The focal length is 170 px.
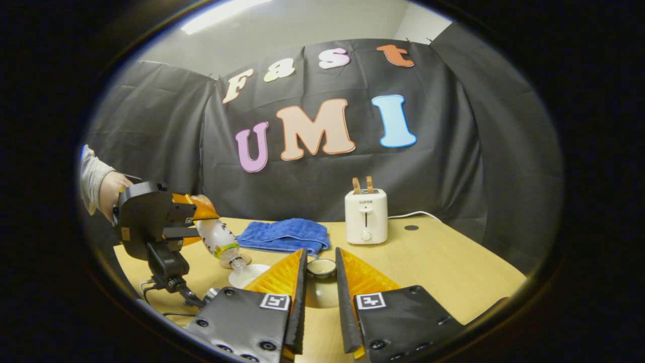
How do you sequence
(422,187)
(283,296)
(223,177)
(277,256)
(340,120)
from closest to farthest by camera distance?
(283,296), (277,256), (422,187), (340,120), (223,177)

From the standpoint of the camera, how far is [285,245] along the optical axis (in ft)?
1.422

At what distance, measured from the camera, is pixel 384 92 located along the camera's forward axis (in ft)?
2.107

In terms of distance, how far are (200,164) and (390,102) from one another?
1.330m

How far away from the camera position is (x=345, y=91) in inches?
28.05

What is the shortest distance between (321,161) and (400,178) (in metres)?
0.376

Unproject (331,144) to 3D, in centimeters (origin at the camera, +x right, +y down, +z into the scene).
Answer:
(3.7, -21.7, 74.5)

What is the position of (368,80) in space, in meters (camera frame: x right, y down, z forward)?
(0.236, -0.627, 0.666)

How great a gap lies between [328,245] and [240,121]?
0.992 m

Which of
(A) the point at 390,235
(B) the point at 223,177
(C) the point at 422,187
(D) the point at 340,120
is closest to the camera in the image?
(A) the point at 390,235

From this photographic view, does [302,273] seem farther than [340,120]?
No

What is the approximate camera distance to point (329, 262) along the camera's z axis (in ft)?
0.415

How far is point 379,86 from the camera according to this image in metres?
0.650

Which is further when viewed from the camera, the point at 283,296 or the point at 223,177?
the point at 223,177

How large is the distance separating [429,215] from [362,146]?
46.5 centimetres

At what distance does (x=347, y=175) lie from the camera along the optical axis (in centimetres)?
73.9

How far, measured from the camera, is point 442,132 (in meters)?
0.517

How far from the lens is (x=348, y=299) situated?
0.217ft

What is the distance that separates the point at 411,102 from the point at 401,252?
71.1 centimetres

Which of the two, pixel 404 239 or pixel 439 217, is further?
pixel 439 217

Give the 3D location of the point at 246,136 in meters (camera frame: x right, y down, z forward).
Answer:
(-0.474, -0.336, 0.870)

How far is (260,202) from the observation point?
86.7cm

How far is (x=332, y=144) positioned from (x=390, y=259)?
601 mm
